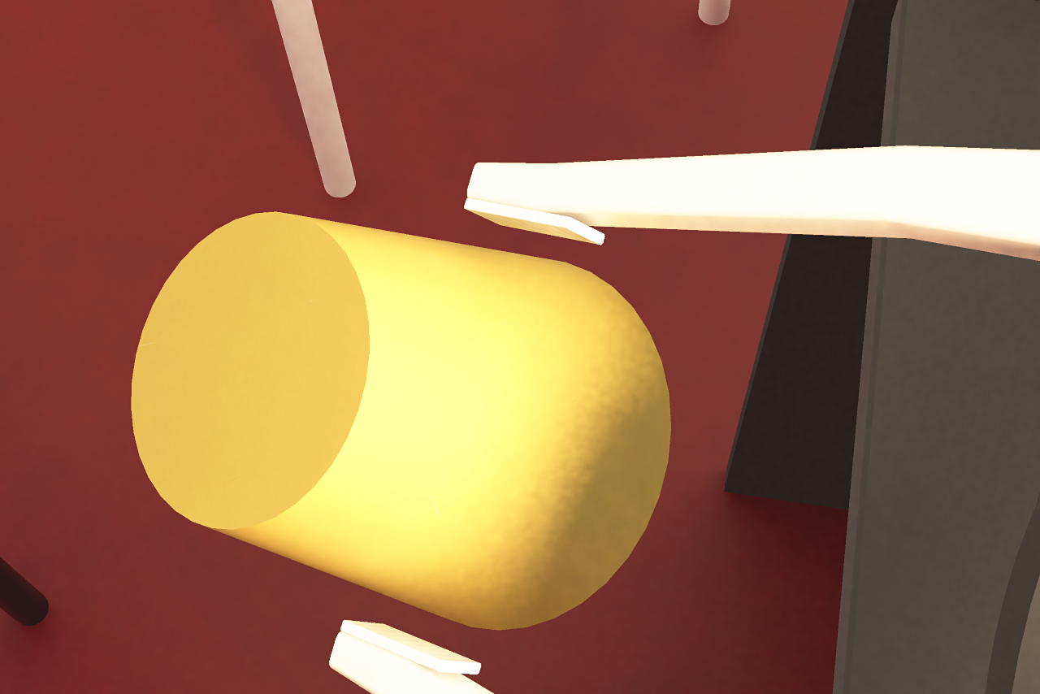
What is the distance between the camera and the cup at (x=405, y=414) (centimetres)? 26 centimeters.
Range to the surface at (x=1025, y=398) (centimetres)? 54 centimeters.
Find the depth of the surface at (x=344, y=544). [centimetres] 27 centimeters.
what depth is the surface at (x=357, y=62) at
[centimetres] 147 centimeters.
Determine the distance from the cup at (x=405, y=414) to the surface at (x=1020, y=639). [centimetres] 11 centimeters.
